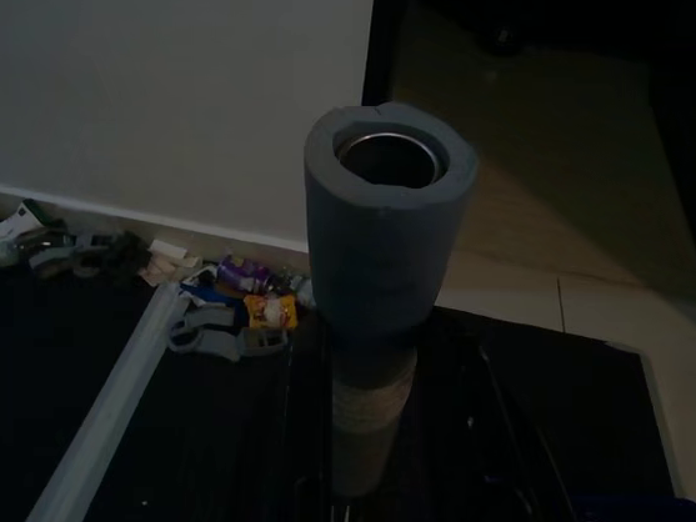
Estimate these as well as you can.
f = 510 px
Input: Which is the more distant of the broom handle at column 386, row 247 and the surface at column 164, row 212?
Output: The surface at column 164, row 212.
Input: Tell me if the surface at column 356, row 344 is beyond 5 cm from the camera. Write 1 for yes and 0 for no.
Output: 1
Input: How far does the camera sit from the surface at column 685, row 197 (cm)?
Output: 85.0 cm.
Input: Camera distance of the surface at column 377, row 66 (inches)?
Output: 16.7 in.
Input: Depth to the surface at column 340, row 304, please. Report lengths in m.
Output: 0.090 m.
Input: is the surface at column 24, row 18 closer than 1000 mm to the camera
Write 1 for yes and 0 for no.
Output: 1
